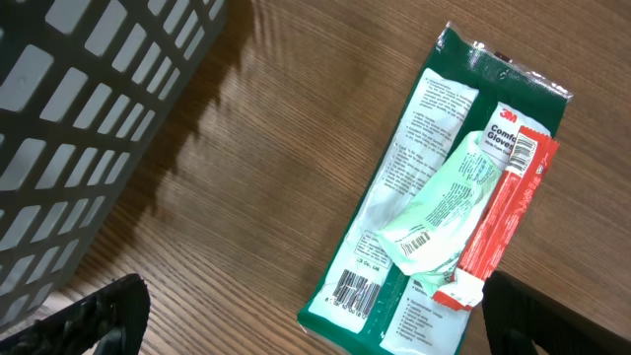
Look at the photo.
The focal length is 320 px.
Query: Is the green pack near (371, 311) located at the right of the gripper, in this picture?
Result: yes
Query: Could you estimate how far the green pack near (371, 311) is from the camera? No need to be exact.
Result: 11 in
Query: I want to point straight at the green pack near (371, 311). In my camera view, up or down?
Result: down
